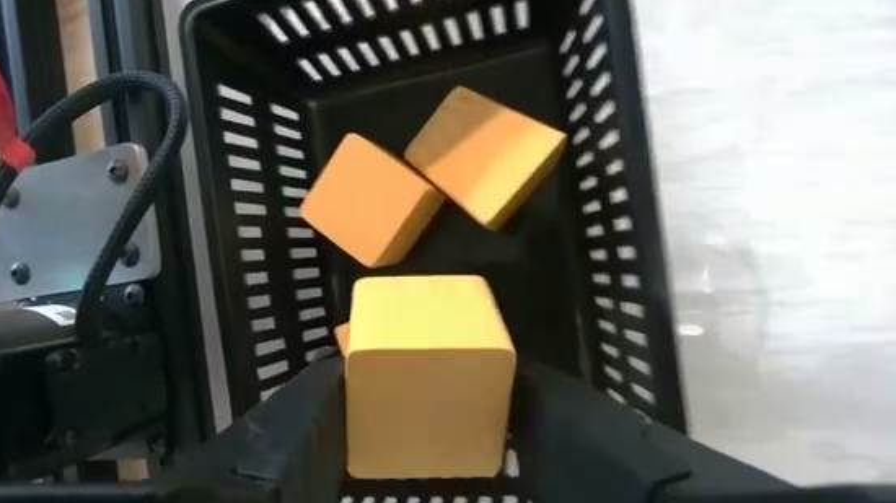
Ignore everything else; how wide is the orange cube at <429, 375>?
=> 2.9 centimetres, roughly.
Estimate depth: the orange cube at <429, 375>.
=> I'd say 9.1 centimetres.
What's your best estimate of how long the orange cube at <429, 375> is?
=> Somewhere around 4.2 centimetres.
